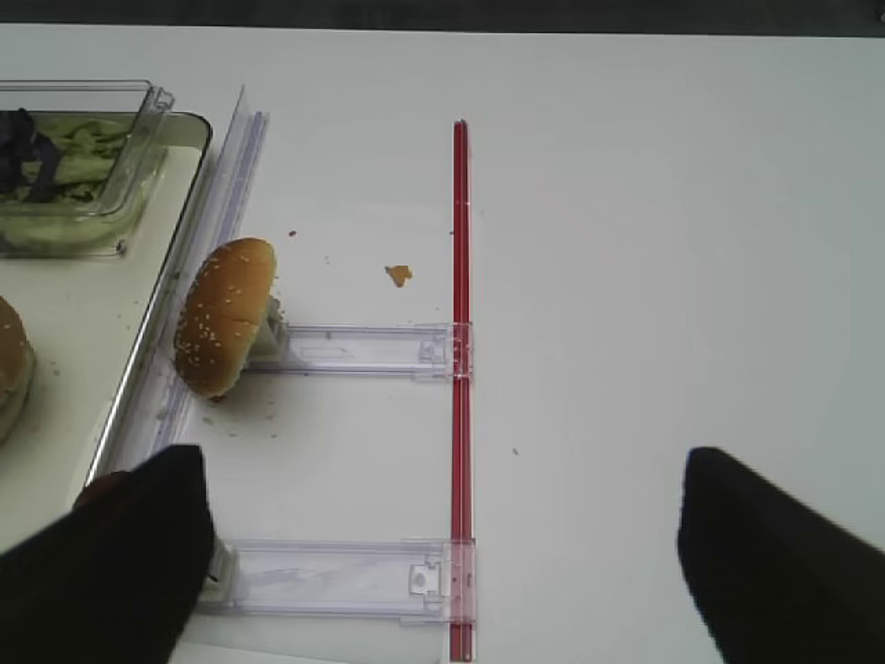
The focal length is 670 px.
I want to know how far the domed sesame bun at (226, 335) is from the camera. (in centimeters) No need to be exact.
Somewhere near 33 cm.
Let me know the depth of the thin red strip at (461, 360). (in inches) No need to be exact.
16 in.
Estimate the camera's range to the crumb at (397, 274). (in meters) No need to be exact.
0.45 m or so.
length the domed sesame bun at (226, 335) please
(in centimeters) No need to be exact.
Around 8 cm, longest side.
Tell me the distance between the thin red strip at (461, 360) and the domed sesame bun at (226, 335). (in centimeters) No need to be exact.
Close to 14 cm.
